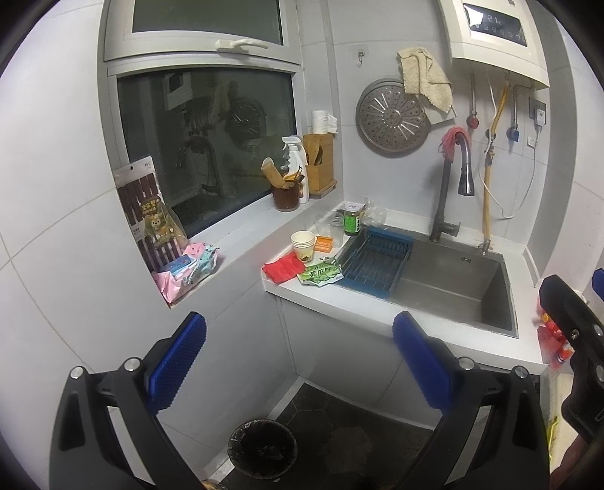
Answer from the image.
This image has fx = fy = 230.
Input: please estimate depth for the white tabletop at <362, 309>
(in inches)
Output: 22.1 inches
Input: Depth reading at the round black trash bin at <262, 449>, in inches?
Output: 29.0 inches
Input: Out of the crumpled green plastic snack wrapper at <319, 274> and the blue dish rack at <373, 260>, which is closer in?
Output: The crumpled green plastic snack wrapper
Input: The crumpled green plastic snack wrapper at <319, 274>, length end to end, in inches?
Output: 5.2 inches
